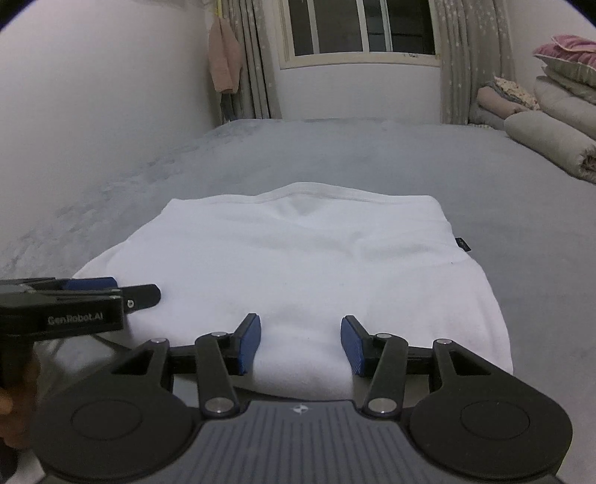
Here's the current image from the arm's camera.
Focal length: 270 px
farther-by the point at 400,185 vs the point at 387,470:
0.34 m
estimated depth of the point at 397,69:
1.87 m
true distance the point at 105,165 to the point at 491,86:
2.78 m
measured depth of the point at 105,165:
1.22 m
